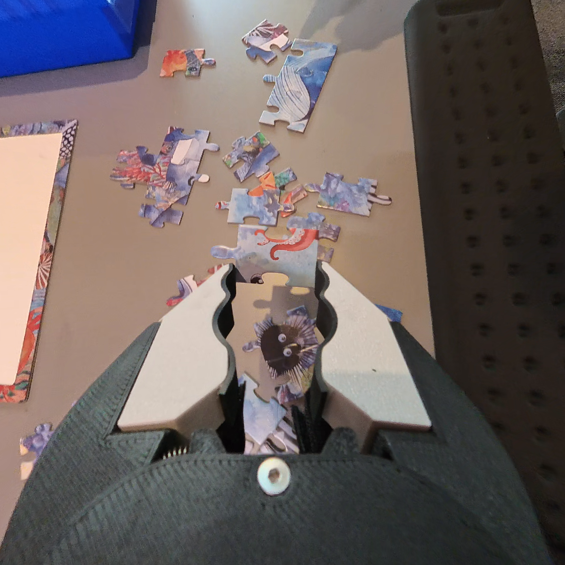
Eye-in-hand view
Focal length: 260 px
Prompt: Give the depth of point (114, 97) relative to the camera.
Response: 30.1 cm

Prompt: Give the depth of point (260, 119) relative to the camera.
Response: 26.7 cm

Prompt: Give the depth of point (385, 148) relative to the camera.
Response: 24.6 cm

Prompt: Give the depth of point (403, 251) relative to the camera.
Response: 22.3 cm

